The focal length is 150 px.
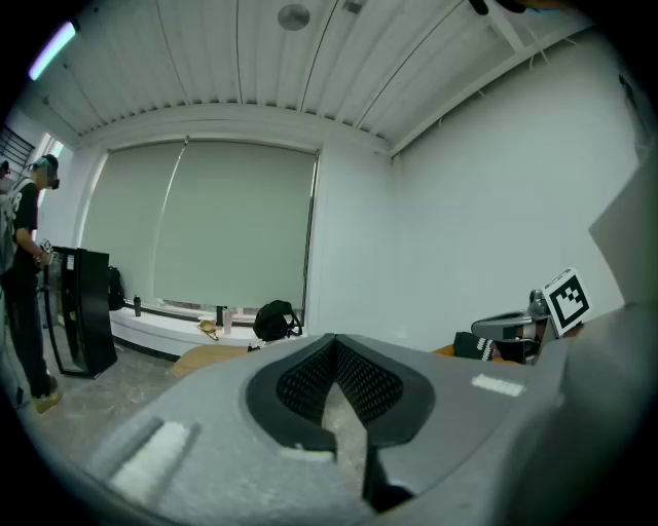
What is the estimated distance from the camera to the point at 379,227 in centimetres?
176.0

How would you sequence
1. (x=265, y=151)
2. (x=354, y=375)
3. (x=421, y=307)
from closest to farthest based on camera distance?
1. (x=354, y=375)
2. (x=421, y=307)
3. (x=265, y=151)

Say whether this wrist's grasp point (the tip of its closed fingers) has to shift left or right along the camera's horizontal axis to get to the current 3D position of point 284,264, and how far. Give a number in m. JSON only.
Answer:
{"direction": "left", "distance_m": 0.512}

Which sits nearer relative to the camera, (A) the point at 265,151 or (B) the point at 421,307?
(B) the point at 421,307

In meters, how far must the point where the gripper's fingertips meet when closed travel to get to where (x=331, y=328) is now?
1.543

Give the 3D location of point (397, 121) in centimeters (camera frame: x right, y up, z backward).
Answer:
(80.1, 169.6, -143.8)

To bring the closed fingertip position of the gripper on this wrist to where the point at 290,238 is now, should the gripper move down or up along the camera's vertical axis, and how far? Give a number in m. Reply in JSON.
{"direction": "up", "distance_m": 0.287}

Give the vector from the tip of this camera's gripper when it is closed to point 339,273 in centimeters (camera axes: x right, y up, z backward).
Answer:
(7.5, -8.4, -146.0)

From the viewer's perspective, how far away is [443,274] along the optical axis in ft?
4.093

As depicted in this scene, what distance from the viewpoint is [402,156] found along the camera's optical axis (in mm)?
1764

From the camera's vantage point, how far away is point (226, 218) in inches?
56.05

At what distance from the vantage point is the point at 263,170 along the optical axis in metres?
1.557

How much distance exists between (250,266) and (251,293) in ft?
0.911

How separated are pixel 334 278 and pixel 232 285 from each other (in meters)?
1.050

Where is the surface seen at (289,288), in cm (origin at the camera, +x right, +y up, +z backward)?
(-45.3, -30.1, -162.3)

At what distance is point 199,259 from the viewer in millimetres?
1321

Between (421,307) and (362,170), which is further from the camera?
(362,170)

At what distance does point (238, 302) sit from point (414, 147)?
274.7cm

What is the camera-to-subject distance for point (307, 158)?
1.733 m

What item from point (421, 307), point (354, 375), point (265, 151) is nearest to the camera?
point (354, 375)

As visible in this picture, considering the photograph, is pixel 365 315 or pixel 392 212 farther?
pixel 392 212

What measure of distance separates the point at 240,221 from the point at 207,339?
1217mm

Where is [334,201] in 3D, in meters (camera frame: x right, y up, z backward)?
(0.032, 0.622, -1.591)

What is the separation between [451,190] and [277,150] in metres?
1.968

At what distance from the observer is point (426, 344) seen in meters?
1.293

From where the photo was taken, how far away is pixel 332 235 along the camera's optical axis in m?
1.565

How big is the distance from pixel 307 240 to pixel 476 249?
1604 mm
